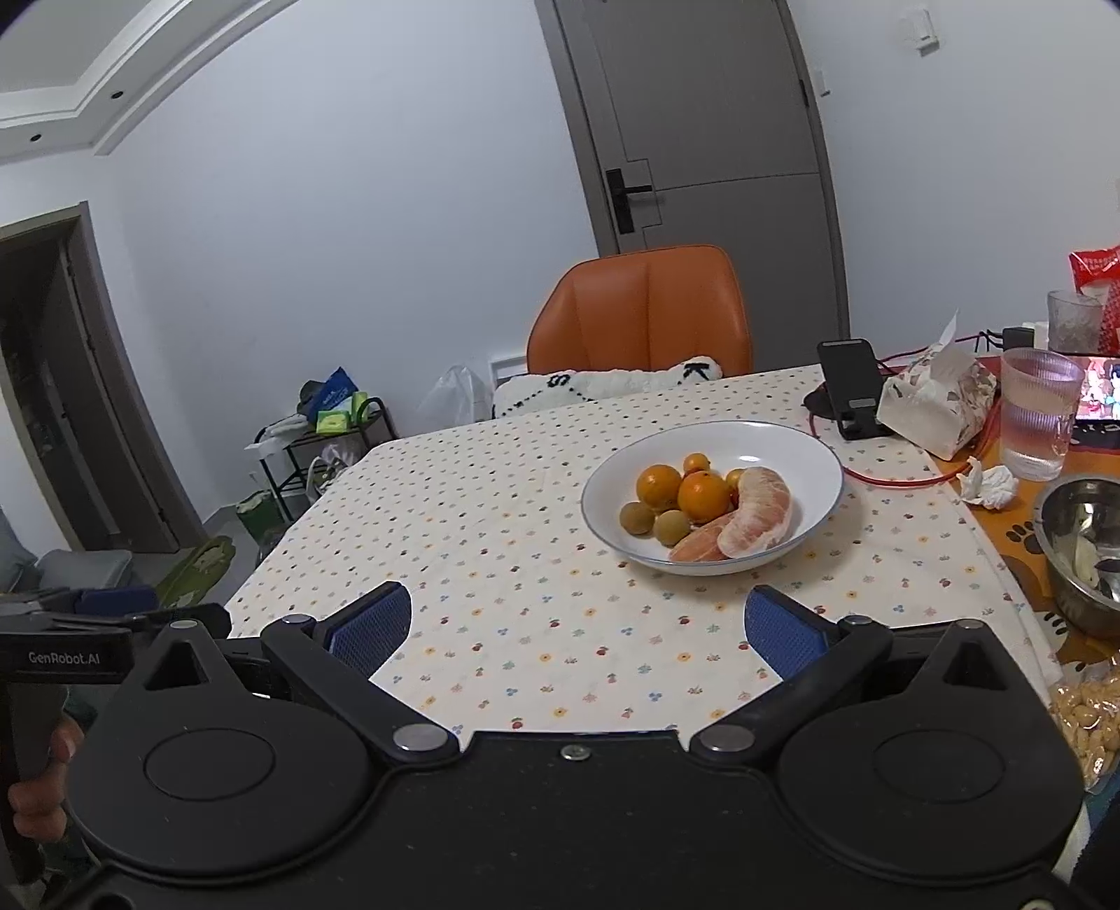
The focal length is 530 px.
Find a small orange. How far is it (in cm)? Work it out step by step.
Pixel: (705, 497)
Endpoints: (687, 514), (721, 479)
Span in the image = √((721 - 687)² + (514 - 479)²) = 49 px
True span ≈ 3.8 cm
Distance = focal length × true span / span in the image = 530 × 3.8 / 49 = 41.1 cm
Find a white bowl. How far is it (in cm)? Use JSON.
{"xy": [810, 469], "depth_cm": 39.1}
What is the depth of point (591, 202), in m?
1.68
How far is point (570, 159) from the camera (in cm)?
161.9
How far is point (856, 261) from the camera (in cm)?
151.7
